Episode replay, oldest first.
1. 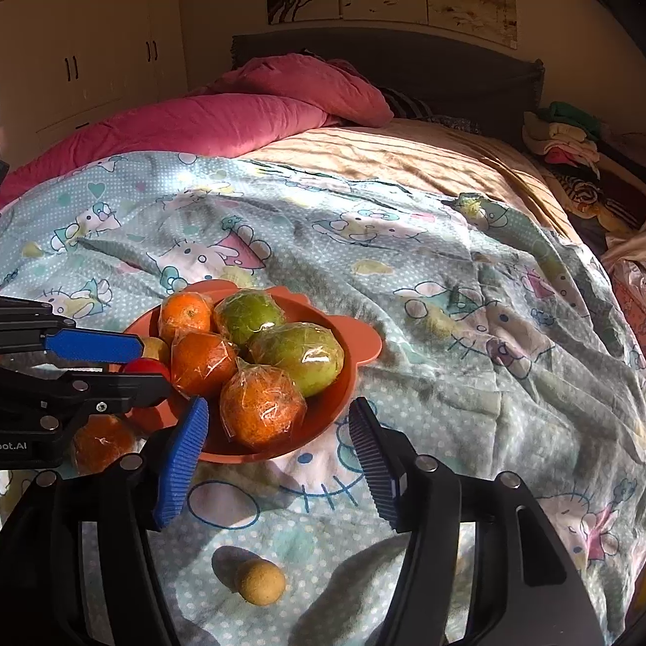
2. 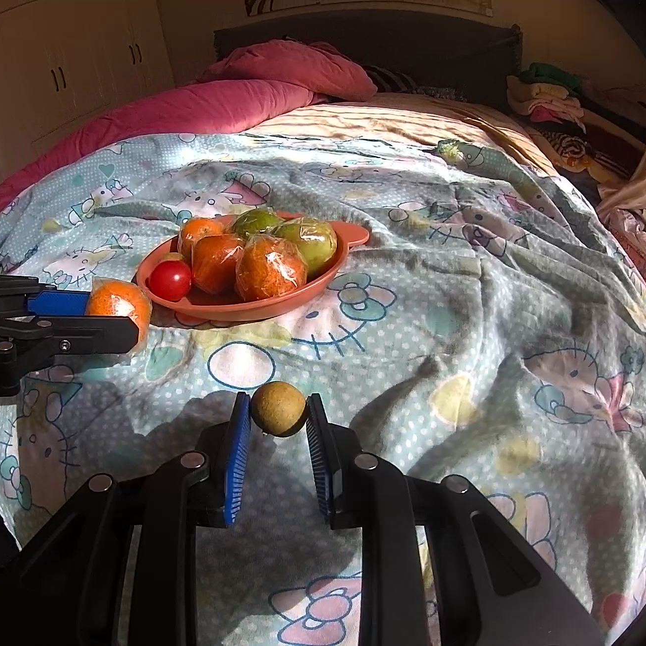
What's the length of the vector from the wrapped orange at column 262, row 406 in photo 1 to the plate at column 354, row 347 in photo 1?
2.9 inches
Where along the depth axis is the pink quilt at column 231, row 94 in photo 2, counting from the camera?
22.5 inches
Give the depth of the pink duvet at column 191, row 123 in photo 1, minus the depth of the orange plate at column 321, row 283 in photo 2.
12.8 inches
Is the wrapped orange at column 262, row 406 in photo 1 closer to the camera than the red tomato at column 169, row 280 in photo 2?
Yes
